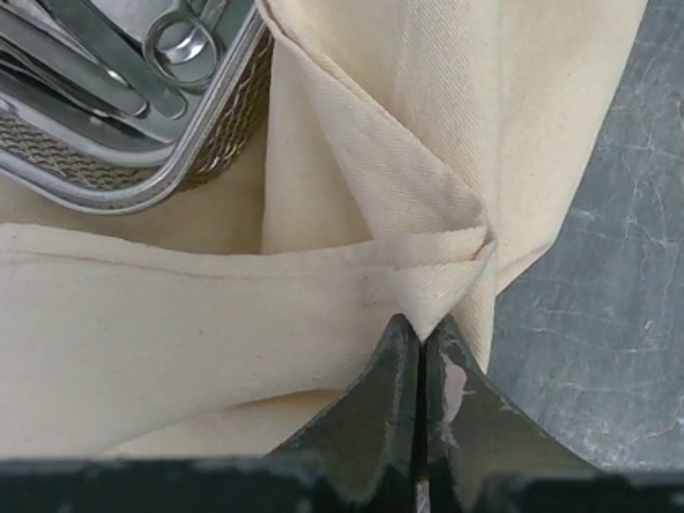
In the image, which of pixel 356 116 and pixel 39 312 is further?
pixel 39 312

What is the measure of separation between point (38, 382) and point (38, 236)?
4.7cm

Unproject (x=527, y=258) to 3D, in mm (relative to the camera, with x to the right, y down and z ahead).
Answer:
(63, 1, 234)

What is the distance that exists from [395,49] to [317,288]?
6.9 centimetres

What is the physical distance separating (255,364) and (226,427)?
28 mm

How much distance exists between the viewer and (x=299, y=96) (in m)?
0.187

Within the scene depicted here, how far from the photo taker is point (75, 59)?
0.268m

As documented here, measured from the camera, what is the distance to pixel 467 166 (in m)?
0.150

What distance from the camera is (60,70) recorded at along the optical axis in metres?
0.268

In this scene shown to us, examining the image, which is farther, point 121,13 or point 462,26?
point 121,13

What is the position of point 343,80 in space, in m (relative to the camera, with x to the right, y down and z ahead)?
(0.001, -0.040, 0.161)

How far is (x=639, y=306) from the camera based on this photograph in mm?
246

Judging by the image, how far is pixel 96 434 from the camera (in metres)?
0.228

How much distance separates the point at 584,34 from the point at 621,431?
0.471 ft

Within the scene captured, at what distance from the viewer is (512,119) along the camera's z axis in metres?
0.226

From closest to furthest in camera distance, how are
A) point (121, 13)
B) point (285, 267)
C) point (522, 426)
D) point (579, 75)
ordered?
point (522, 426) → point (285, 267) → point (579, 75) → point (121, 13)

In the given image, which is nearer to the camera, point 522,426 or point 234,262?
point 522,426

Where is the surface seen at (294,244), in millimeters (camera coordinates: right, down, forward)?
(-13, -4, 203)

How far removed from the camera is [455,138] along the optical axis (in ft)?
0.494

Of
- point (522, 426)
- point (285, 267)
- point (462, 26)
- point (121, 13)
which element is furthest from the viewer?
point (121, 13)

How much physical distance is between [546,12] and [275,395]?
0.149 meters

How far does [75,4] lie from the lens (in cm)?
26.6

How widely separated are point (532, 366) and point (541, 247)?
0.047 m
